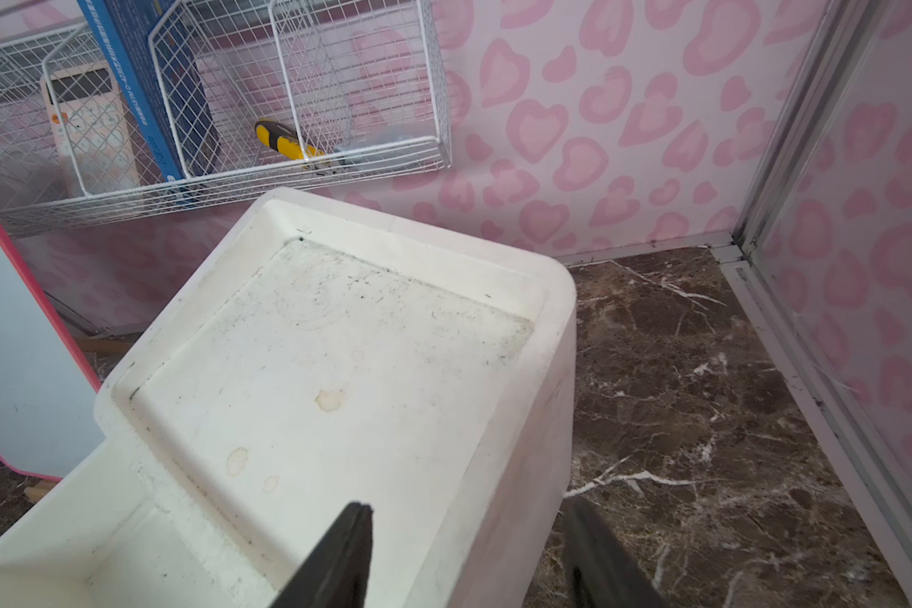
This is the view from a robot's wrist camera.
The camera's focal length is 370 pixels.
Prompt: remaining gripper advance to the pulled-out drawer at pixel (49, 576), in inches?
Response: 3.6 inches

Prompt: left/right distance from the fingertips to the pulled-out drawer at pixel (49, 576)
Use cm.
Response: left 29.1 centimetres

